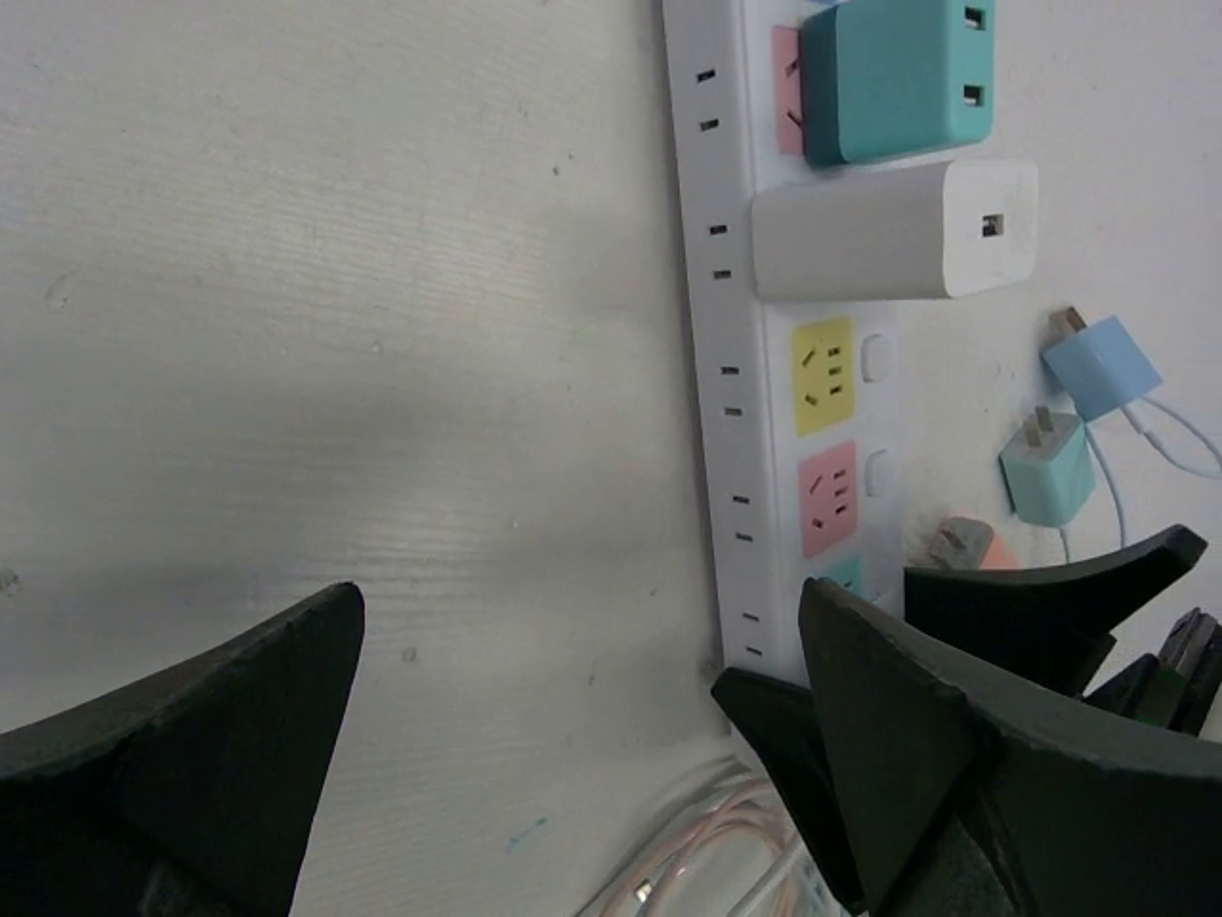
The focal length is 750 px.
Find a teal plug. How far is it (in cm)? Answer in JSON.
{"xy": [898, 77], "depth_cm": 19.0}
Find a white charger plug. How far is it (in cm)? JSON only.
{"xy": [894, 230], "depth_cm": 17.8}
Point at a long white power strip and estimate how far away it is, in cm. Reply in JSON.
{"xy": [722, 363], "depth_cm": 23.2}
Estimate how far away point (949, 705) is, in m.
0.085
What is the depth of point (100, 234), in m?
0.155
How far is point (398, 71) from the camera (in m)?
0.183
